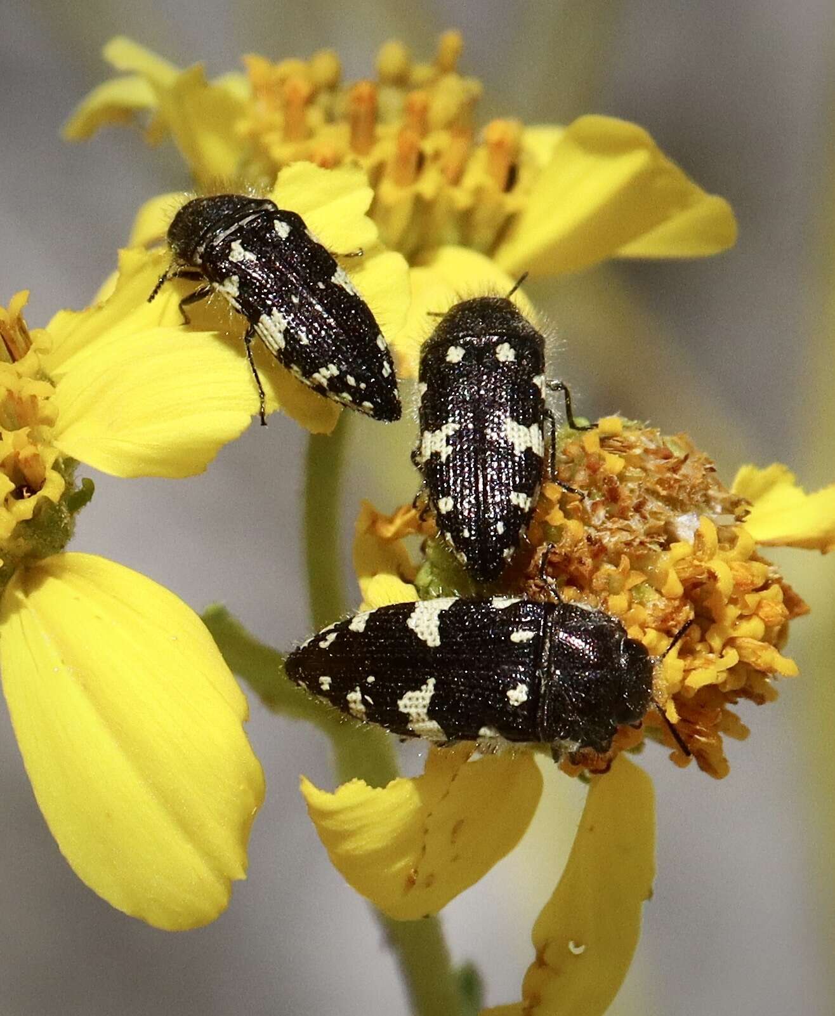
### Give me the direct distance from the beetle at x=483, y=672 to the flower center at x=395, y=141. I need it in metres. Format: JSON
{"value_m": 0.022}

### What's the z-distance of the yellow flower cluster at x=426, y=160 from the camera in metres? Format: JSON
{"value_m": 0.062}

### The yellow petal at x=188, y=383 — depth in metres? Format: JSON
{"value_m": 0.049}

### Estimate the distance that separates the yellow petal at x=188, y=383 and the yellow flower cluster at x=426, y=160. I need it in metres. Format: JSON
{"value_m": 0.016}

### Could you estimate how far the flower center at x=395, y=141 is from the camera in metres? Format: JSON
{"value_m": 0.062}

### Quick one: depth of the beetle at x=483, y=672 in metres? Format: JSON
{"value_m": 0.047}

